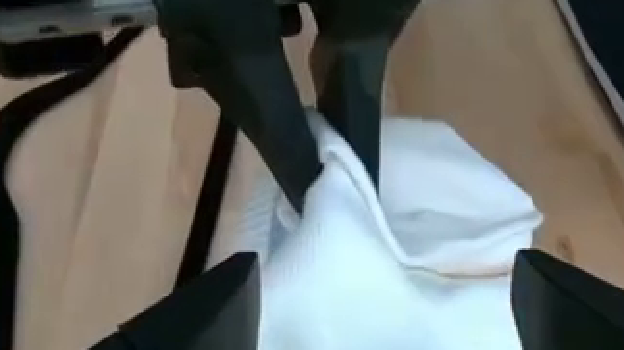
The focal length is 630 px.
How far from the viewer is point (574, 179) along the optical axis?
0.35m

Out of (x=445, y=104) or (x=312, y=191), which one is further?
(x=445, y=104)

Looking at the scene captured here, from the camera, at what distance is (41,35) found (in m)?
0.18

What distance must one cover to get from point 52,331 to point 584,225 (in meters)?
0.28

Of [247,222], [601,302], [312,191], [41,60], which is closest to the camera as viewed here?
[601,302]

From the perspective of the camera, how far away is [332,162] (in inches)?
6.75

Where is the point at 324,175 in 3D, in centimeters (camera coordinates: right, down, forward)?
(0.4, 0.0, 16.9)

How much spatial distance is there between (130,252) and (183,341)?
0.883 feet

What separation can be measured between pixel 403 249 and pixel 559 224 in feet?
0.64

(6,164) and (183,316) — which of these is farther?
(6,164)

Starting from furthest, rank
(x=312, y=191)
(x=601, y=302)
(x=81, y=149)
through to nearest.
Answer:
(x=81, y=149)
(x=312, y=191)
(x=601, y=302)

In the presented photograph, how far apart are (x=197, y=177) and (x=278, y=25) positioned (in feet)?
0.67

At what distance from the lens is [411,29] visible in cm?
45.3

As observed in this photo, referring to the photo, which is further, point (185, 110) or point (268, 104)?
point (185, 110)

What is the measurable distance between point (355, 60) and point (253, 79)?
0.097ft

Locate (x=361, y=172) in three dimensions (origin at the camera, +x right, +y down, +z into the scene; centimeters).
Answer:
(1.3, -0.1, 16.8)

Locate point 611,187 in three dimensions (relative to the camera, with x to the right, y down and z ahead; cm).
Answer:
(17.1, 0.7, 34.9)

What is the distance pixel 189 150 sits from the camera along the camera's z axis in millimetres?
377

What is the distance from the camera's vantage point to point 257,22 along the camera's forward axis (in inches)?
6.72

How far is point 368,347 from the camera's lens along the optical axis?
16.0cm

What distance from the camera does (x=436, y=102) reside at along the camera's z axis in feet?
1.31

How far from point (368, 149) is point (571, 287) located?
0.10 meters

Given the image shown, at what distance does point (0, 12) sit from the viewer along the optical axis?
16.8 cm
